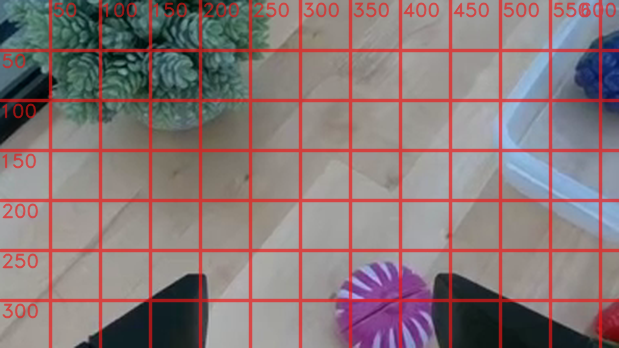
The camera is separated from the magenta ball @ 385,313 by 273 mm.
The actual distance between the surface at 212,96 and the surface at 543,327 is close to 256 mm.
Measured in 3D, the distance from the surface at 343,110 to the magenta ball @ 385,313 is 163 mm.
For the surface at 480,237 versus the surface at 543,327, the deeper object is the surface at 480,237.
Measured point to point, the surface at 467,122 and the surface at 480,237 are 88 mm apart.
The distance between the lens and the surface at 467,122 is 380 mm.
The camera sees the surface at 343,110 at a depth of 385 mm.
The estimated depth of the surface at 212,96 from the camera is 309 mm.
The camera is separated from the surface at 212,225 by 339 mm.
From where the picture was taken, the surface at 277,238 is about 335 mm away.
